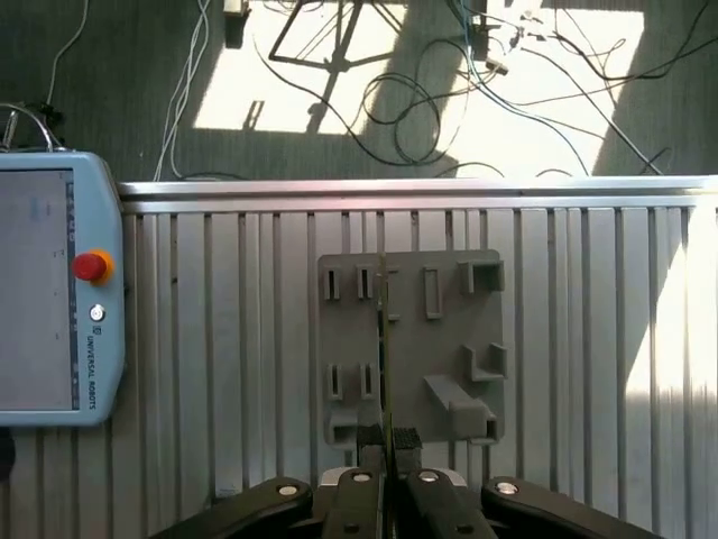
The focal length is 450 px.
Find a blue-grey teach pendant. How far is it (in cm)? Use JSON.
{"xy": [51, 303], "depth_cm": 47.3}
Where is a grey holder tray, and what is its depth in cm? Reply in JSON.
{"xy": [449, 338], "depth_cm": 50.1}
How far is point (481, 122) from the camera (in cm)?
136.5
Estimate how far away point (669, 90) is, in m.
1.37
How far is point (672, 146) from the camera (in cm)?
136.7
